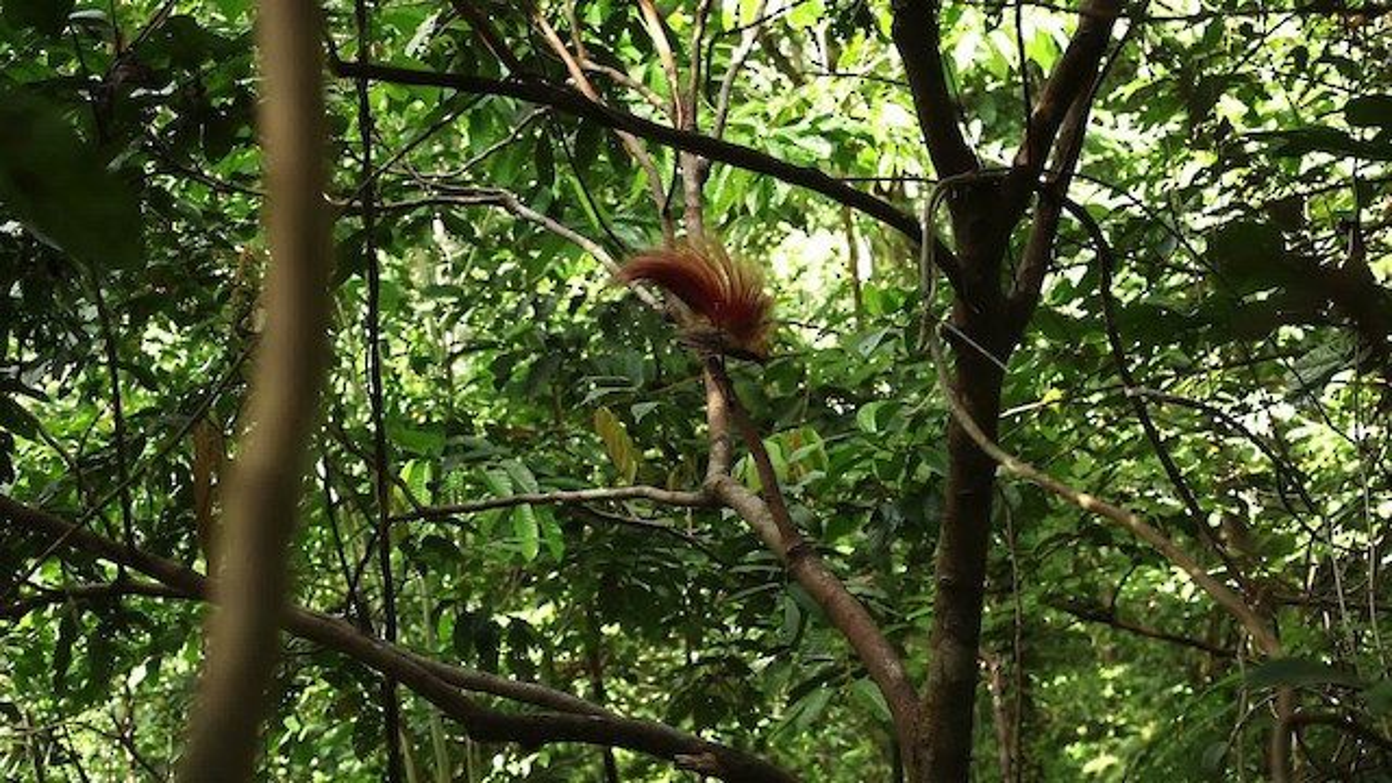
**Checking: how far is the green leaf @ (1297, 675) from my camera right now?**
about 3.49m

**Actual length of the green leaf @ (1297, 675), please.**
about 0.17m

